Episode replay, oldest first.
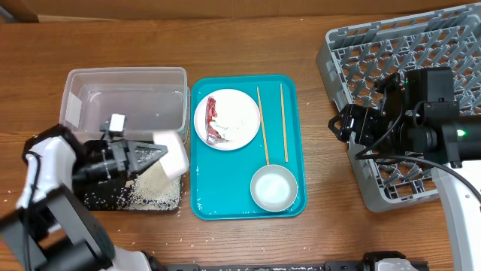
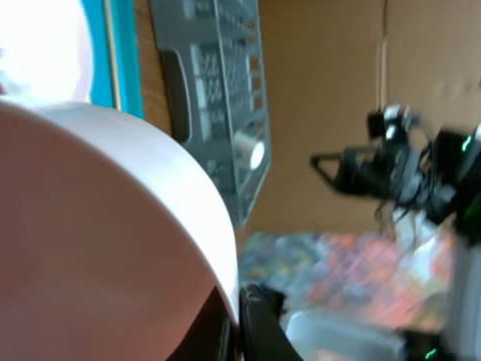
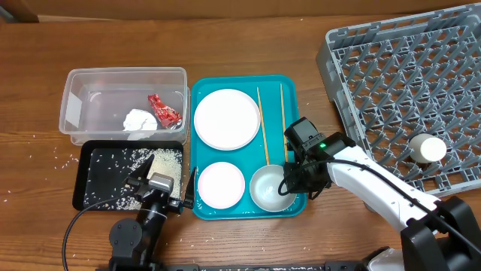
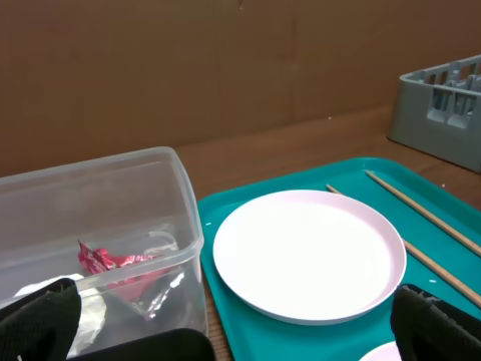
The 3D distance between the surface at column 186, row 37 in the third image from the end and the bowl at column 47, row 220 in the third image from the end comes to 44.0 cm.
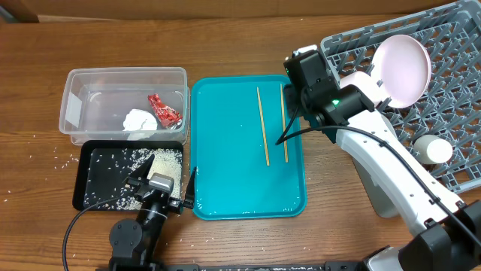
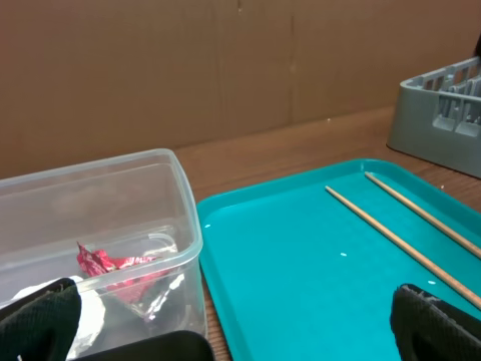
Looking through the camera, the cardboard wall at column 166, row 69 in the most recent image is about 54.5 cm away.
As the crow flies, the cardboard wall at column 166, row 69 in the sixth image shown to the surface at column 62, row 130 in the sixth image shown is 20.1 cm.
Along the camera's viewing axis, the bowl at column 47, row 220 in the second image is 12.8 cm out.
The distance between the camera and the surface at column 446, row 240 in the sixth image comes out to 34.5 cm.
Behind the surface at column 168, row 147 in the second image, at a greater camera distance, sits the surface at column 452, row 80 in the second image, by 85.1 cm.
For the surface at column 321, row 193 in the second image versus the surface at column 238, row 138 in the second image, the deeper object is the surface at column 321, row 193 in the second image.
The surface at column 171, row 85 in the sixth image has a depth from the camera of 55.9 cm.
